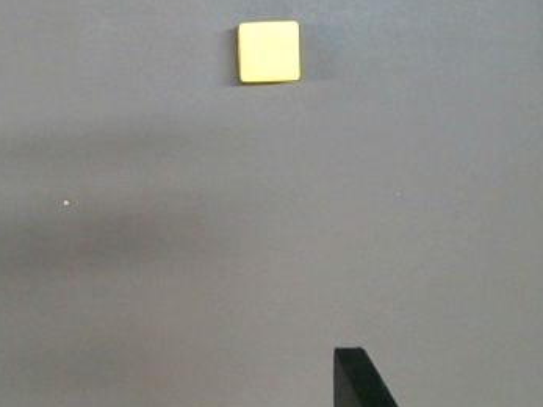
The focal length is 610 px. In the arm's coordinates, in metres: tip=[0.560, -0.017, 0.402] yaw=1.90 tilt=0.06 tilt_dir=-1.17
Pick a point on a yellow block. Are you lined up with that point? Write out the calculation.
Yellow block: at (266, 43)
Going straight down, the gripper lands at: (207, 151)
Offset right in the picture ≈ 0.051 m
Offset up in the picture ≈ 0.098 m
Picture right, in the arm's axes = (cos(yaw), sin(yaw)) = (cos(1.90), sin(1.90)) = (-0.323, 0.946)
Picture up, in the arm's axes = (-sin(yaw), cos(yaw)) = (-0.946, -0.323)
Move = offset right × picture right + offset up × picture up = 0.051 × (-0.323, 0.946) + 0.098 × (-0.946, -0.323) = (-0.109, 0.017) m
Target = tip + move = (0.560, -0.017) + (-0.109, 0.017) = (0.451, 0.000) m
Distance to move = √((-0.109)² + 0.017²) = 0.110 m
Lined up (within 0.02 m)? 0.110 ≥ 0.02, so no
